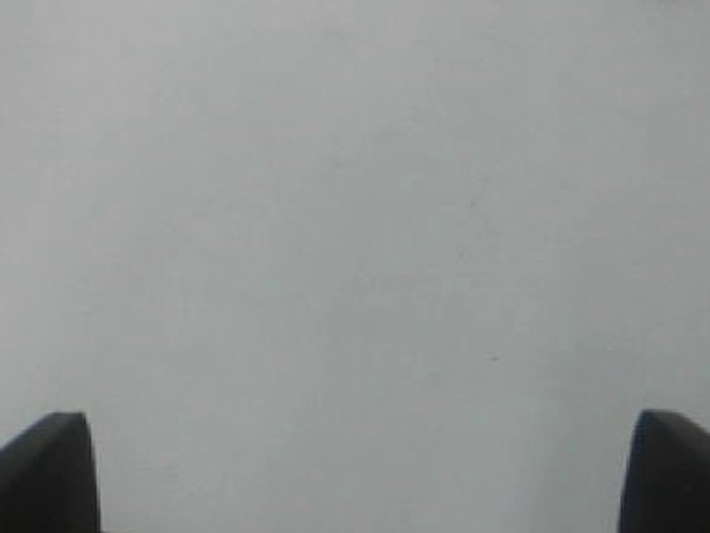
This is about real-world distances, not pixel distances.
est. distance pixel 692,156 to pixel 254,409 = 8.2 inches
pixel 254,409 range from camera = 14.6 inches
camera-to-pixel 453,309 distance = 14.6 inches
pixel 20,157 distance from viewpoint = 16.3 inches
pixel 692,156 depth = 14.8 inches
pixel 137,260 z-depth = 15.5 inches
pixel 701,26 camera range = 15.5 inches
